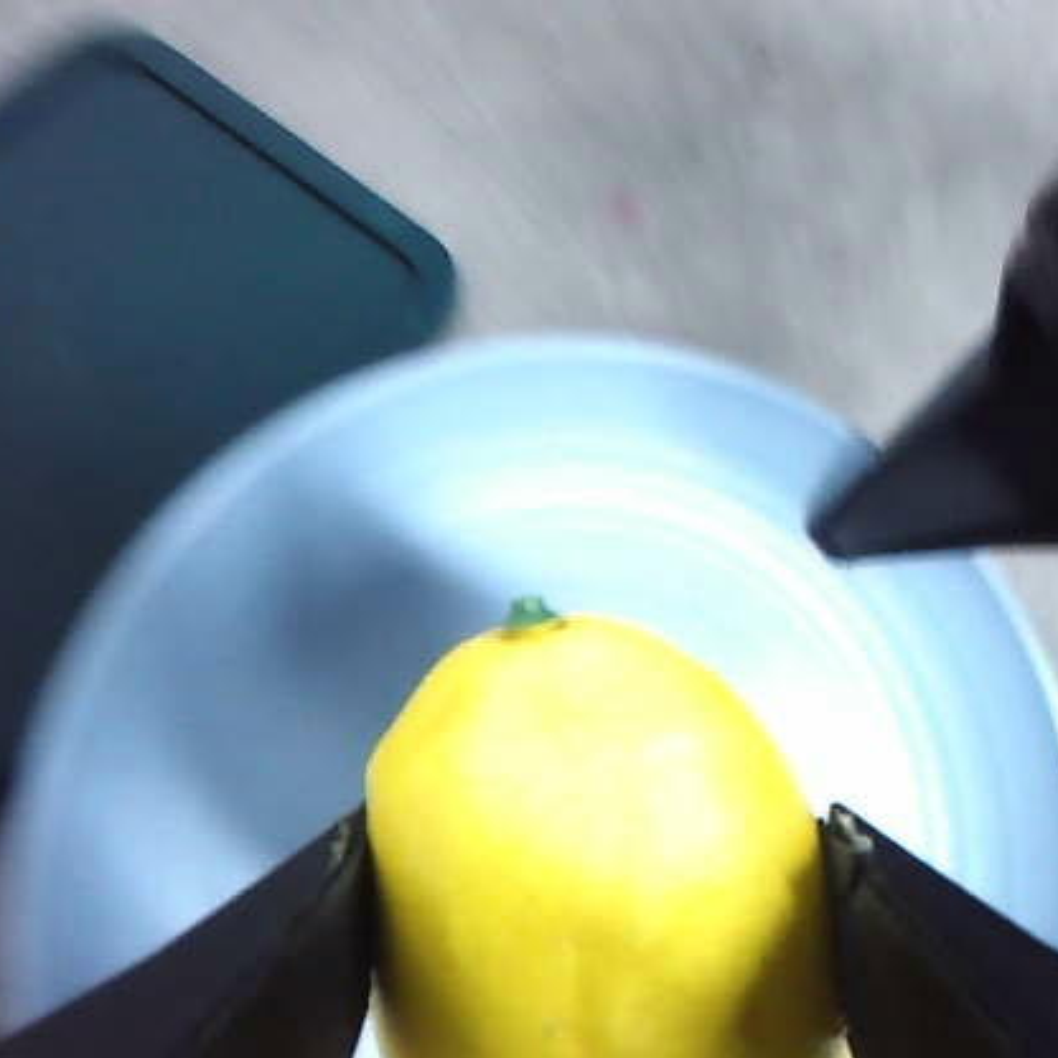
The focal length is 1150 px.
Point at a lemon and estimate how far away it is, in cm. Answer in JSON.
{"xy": [614, 1041], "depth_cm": 10.8}
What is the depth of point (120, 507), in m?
0.342
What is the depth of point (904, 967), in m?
0.102
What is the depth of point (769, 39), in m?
0.449
